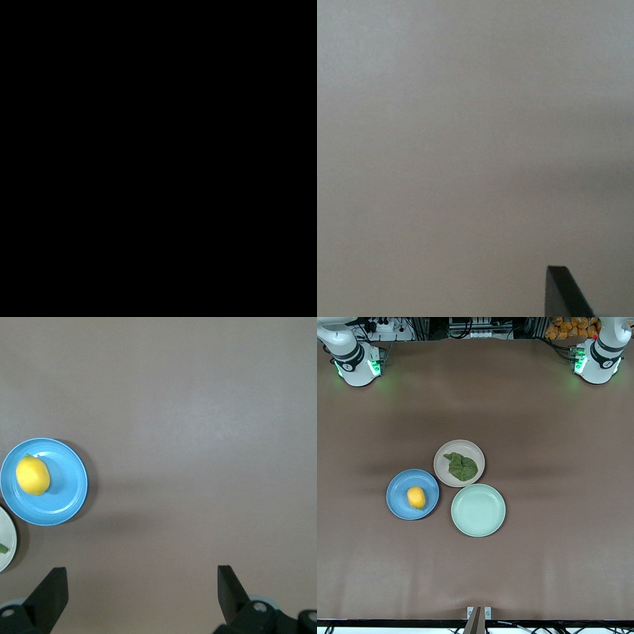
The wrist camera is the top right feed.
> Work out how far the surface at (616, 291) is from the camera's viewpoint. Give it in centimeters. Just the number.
67.1
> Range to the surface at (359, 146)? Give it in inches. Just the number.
24.3
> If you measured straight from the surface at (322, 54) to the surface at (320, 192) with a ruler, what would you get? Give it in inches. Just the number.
8.4
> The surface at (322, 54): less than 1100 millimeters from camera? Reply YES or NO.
YES
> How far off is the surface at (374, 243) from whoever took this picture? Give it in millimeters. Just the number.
650
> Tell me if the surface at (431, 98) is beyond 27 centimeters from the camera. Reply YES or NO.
YES
